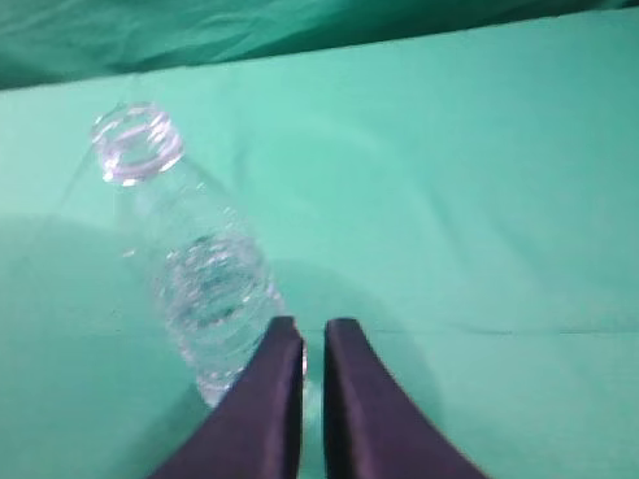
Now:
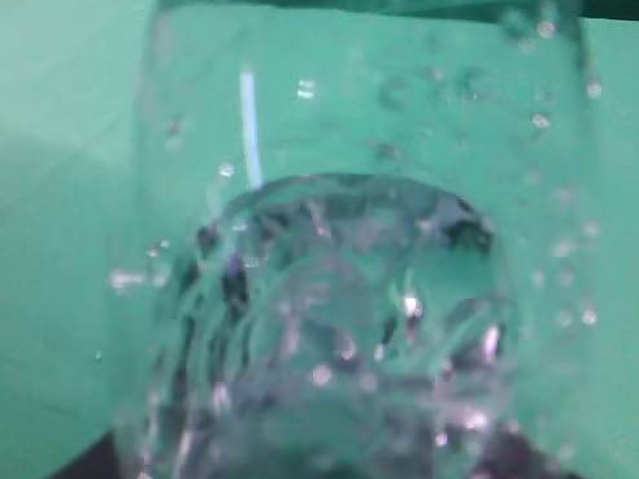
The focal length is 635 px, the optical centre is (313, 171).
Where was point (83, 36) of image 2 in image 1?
[10, 139]
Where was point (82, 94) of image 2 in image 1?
[31, 183]
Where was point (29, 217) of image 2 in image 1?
[36, 269]
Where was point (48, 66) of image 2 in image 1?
out of view
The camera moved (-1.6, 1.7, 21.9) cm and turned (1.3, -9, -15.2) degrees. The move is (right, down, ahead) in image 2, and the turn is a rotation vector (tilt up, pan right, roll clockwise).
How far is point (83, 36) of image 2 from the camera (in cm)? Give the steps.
Same point in image 1: (10, 139)
Lens distortion: small
With the camera's turn undone = (10, 139) rotated by (-1.3, 9, 15.2) degrees = (140, 94)
Shift in y = 94 - 36 = 58 px
Pixels from centre = 94 - 171 = -77 px
Depth = (focal length · move down - pixels from centre · move ahead) / shift = (635 · 1.7 - (-77) · 21.9) / 58 = (1079.5 - (-1686.3)) / 58 = 2765.8 / 58 = 47.7 cm
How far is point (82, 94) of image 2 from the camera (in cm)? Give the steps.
Same point in image 1: (31, 183)
Lens distortion: small
With the camera's turn undone = (31, 183) rotated by (-1.3, 9, 15.2) degrees = (147, 139)
Shift in x = 147 - 82 = 65 px
Pixels from centre = 147 - 313 = -166 px
Depth = (focal length · move right - pixels from centre · move ahead) / shift = (635 · (-1.6) - (-166) · 21.9) / 65 = (-1016 - (-3635.4)) / 65 = 2619.4 / 65 = 40.3 cm
